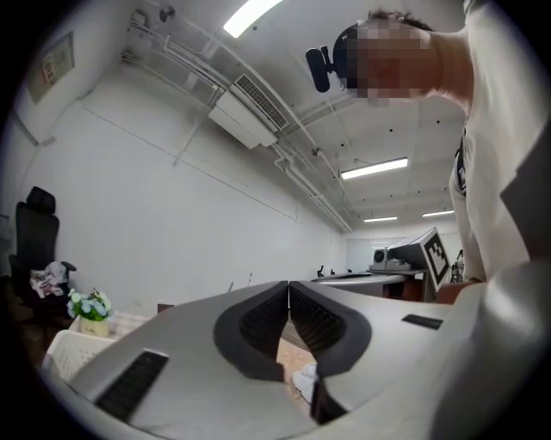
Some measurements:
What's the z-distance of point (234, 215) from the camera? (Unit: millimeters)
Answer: about 1821 mm
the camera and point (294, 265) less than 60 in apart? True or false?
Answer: false
